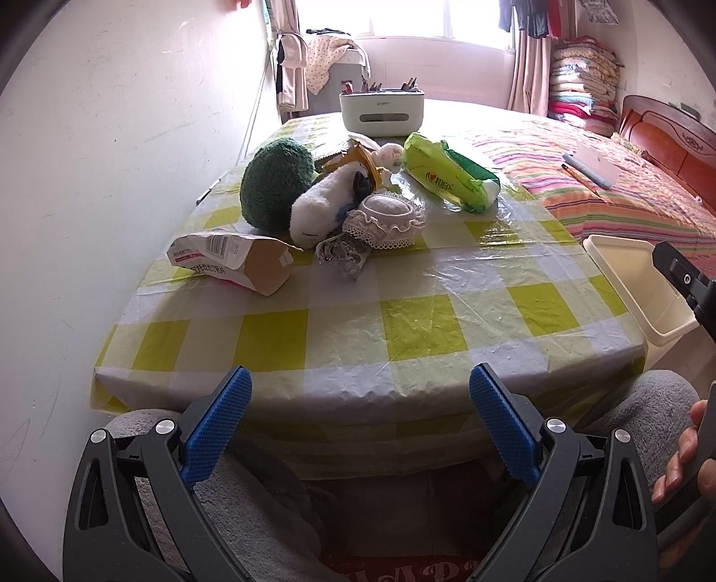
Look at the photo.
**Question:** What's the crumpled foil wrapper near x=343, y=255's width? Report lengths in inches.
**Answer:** 1.2 in

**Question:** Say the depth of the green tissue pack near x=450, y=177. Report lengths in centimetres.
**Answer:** 29.9 cm

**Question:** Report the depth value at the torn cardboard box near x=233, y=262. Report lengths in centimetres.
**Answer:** 17.6 cm

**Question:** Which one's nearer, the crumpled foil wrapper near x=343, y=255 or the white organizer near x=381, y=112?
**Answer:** the crumpled foil wrapper

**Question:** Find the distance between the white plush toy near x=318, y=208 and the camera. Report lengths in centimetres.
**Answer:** 22.9 cm

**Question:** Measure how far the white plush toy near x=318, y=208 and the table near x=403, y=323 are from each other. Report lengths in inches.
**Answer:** 4.7 in

